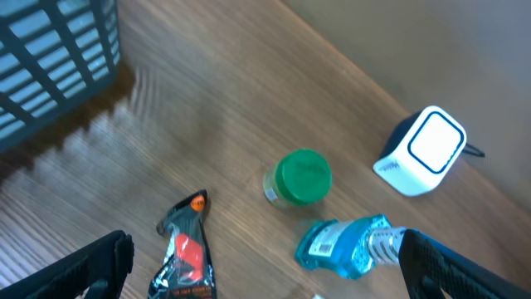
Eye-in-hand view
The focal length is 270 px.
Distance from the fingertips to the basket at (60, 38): 10.0 inches.
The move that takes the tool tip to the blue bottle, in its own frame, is 2.9 inches right, 6.1 inches down and 5.8 inches forward.
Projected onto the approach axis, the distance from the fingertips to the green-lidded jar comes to 7.8 inches.
